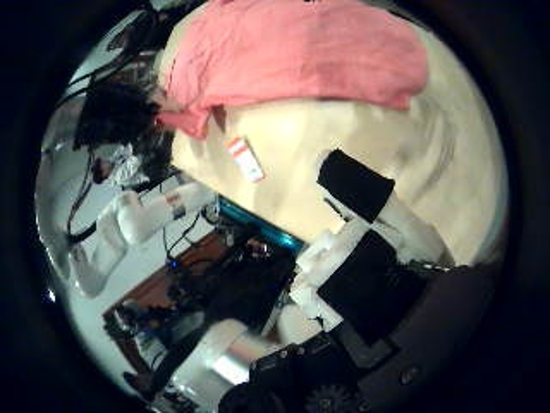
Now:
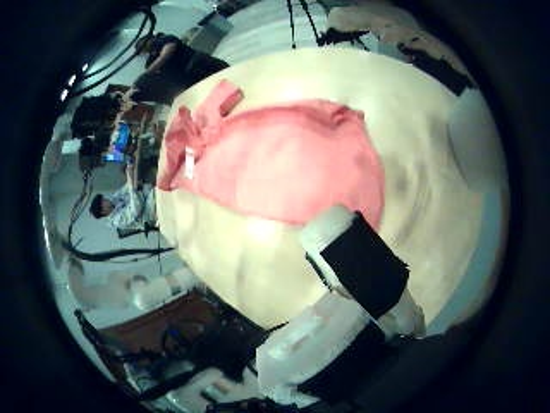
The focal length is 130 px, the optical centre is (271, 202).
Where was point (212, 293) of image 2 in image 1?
[226, 213]
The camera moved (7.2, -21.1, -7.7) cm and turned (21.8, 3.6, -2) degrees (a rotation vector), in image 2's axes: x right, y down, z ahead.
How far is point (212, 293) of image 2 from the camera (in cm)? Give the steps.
In image 1: (226, 213)
Lens distortion: too large to triangulate
Estimated depth ≈ 48.7 cm
